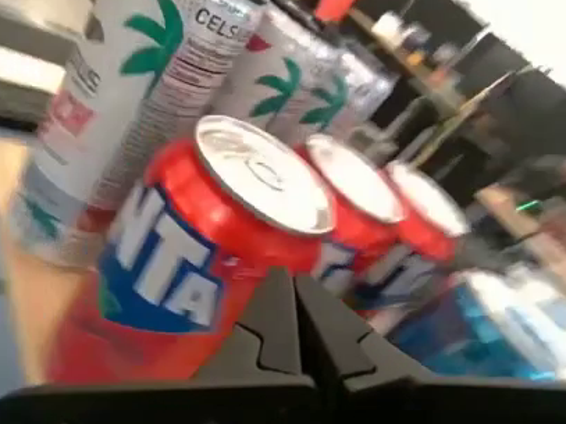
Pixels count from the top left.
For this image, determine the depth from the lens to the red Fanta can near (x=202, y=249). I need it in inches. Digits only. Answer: 4.9
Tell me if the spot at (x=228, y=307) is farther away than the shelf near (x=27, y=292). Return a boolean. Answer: false
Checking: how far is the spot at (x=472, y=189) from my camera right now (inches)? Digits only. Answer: 109.6
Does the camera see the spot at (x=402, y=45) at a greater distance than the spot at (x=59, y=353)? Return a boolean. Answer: true
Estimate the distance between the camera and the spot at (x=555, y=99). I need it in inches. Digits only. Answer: 104.2
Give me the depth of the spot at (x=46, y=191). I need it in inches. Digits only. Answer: 7.3
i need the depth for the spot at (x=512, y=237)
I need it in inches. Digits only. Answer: 97.9
